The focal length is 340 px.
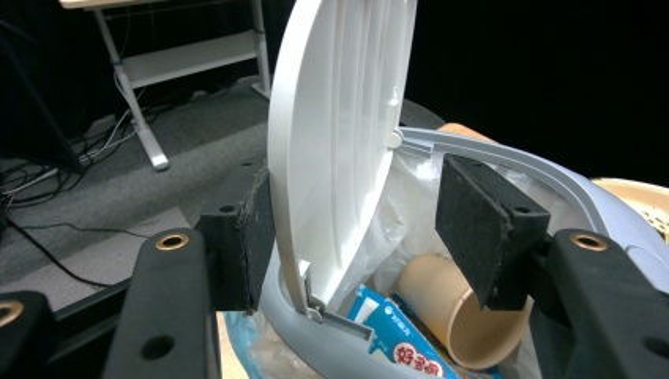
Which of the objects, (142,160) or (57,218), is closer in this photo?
(57,218)

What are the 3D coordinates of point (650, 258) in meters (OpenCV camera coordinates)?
(0.159, 0.034, 0.171)

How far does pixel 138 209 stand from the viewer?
1462 mm

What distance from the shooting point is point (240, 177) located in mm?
95

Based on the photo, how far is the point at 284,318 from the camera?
0.14 metres

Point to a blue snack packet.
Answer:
(403, 345)

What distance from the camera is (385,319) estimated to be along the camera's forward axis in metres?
0.20

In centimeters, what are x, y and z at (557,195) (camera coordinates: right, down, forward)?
(14.5, 0.3, 22.1)

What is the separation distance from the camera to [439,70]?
129.5 centimetres

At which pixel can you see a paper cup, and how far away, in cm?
[456, 308], 23.7 cm

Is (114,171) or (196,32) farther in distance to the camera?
(196,32)

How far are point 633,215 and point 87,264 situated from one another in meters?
1.53

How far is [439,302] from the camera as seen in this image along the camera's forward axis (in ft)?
0.82

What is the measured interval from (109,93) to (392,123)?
2112 millimetres

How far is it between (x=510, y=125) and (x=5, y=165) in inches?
85.84

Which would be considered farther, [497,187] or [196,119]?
[196,119]

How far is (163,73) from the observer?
1.78 meters

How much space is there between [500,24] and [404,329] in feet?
3.55

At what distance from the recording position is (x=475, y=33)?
109.5 cm
